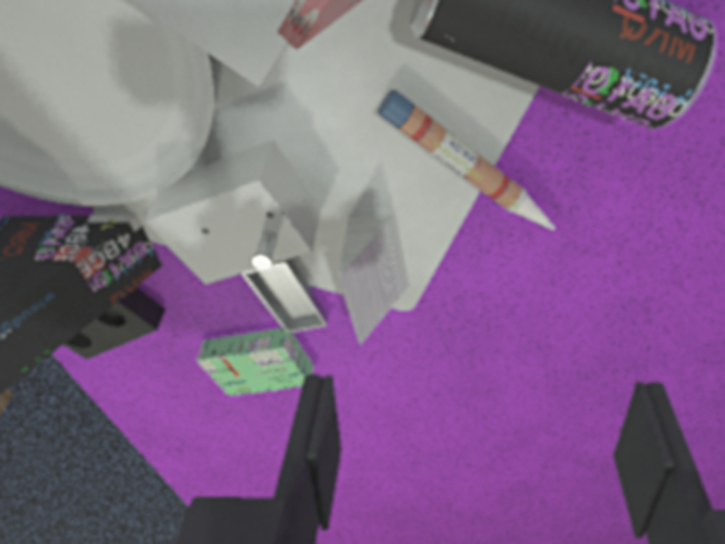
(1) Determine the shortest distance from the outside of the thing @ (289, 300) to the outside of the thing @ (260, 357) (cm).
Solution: 0.7
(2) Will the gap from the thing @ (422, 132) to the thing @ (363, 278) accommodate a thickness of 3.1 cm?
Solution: yes
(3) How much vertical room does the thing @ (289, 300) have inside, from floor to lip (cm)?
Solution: 1.0
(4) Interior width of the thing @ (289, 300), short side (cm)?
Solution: 3.2
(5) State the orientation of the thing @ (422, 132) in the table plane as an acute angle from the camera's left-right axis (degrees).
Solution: 35
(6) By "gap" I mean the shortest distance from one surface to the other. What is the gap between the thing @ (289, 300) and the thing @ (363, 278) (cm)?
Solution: 4.1
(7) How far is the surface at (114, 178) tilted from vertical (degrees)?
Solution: 69
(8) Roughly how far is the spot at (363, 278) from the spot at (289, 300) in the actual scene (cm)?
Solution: 9.8
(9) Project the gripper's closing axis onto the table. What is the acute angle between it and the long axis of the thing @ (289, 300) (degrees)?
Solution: 72
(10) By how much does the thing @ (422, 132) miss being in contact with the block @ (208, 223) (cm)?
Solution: 6.9
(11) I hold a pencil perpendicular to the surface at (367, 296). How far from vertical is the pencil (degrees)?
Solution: 60
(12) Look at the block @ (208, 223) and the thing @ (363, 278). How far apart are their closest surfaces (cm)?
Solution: 1.8
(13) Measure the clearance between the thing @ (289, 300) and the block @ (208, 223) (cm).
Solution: 2.1
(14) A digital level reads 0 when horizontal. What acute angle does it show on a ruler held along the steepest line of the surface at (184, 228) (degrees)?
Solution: 0
